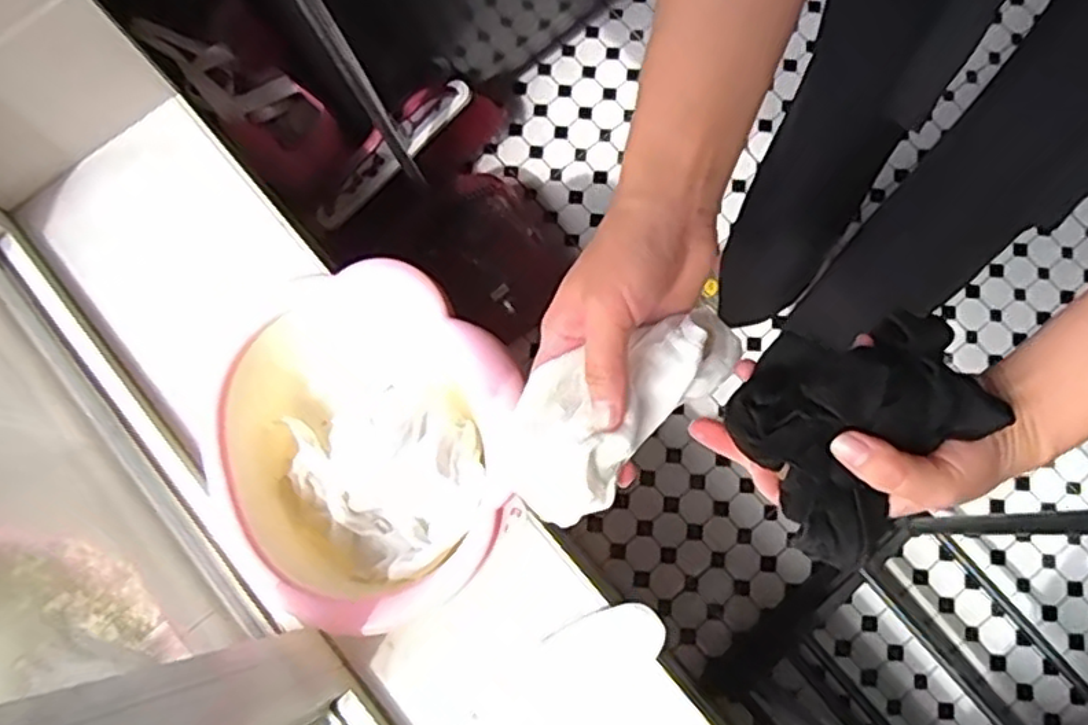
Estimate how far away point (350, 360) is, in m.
0.658
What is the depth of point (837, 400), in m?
0.341
